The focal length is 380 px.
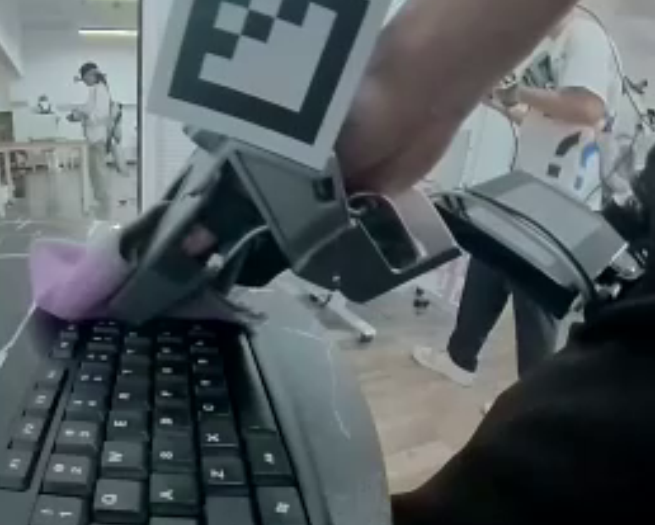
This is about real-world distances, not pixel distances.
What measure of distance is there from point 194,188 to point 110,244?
2.22 inches

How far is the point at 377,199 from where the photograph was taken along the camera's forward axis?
18.7cm

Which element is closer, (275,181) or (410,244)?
(275,181)

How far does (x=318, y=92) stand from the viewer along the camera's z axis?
12.9cm

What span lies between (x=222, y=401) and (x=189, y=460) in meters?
0.040

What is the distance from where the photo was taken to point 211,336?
0.699 feet

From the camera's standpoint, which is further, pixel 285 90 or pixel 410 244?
pixel 410 244

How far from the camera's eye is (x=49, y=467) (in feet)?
0.301

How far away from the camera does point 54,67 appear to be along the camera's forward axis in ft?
10.265

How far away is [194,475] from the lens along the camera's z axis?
0.114 m

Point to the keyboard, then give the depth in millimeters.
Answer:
(143, 465), 110 millimeters

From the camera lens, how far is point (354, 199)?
0.596ft

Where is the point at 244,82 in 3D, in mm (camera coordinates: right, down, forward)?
(-23, -58, 124)

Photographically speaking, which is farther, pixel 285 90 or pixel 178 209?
pixel 178 209

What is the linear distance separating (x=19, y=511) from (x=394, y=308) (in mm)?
2420

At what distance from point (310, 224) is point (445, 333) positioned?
2243 millimetres

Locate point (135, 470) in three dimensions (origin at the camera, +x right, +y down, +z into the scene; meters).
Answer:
(-0.062, 0.071, 0.107)

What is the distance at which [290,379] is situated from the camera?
0.688 feet
